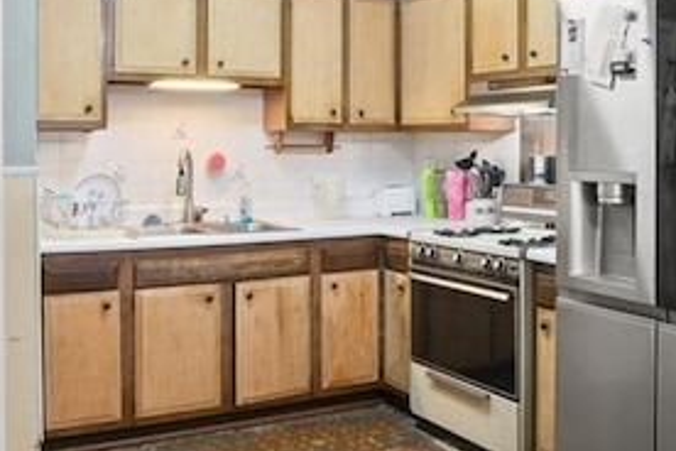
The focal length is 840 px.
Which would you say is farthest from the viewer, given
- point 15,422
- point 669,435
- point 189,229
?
point 189,229

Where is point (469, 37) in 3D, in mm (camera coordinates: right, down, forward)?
(639, -923, 4083)

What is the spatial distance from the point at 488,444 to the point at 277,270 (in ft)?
3.97

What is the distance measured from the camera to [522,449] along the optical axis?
3382 millimetres

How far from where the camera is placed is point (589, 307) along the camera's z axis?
2679 mm

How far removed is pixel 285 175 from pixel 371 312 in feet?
3.14

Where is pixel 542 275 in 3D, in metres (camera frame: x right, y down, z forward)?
(0.77, 0.18, 3.26)

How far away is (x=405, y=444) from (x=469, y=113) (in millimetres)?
1598

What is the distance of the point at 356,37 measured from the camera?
452 cm

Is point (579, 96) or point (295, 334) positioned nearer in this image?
point (579, 96)

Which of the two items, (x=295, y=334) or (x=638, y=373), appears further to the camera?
(x=295, y=334)

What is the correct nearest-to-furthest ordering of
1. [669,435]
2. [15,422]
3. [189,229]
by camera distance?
[669,435]
[15,422]
[189,229]

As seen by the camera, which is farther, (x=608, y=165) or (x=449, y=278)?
(x=449, y=278)

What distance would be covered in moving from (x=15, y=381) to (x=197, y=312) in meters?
0.82

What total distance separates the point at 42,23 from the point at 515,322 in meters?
2.43

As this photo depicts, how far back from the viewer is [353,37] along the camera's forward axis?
14.8 ft

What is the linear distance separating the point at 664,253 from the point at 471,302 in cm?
124

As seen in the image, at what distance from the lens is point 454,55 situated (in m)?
4.21

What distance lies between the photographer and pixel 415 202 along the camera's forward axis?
16.3 feet

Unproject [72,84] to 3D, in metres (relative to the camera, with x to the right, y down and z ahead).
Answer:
(-1.23, -0.65, 3.77)

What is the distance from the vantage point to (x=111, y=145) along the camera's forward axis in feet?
13.8

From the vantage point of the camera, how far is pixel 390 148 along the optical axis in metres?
5.00

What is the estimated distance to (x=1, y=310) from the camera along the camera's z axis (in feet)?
11.1
